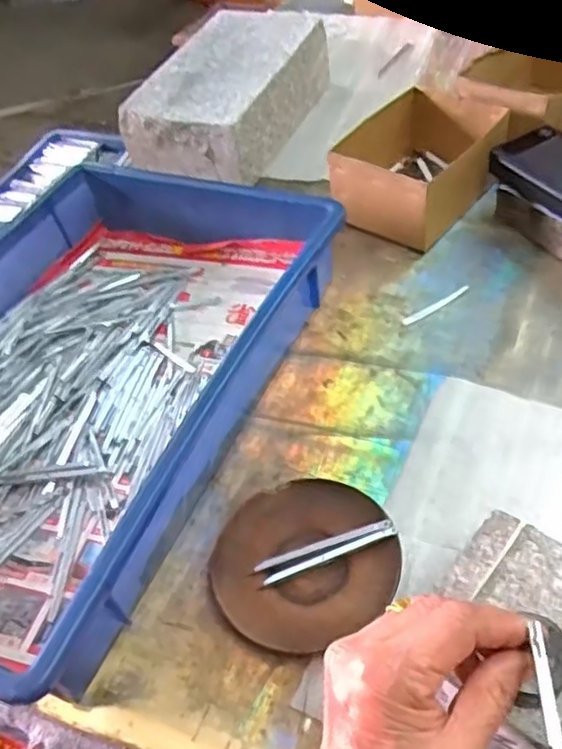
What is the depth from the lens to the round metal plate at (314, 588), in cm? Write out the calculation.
Opposite edges: (208, 567), (402, 567)
Actual size parallel to the image plane ≈ 12.4 cm
Size in pixels = 402 - 208 = 194 px
Focal length ≈ 650 px
Depth = focal length · actual size / size in pixels = 650 · 12.4 / 194 = 41.5 cm
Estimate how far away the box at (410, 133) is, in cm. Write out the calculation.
Opposite edges: (448, 96), (391, 242)
Actual size parallel to the image plane ≈ 15.2 cm
Size in pixels = √((448 - 391)² + (242 - 96)²) = 157 px
Depth = focal length · actual size / size in pixels = 650 · 15.2 / 157 = 62.9 cm
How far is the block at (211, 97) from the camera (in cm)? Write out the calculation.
Opposite edges: (156, 171), (312, 15)
Actual size parallel to the image plane ≈ 25.0 cm
Size in pixels = √((312 - 156)² + (171 - 15)²) = 221 px
Depth = focal length · actual size / size in pixels = 650 · 25.0 / 221 = 73.5 cm
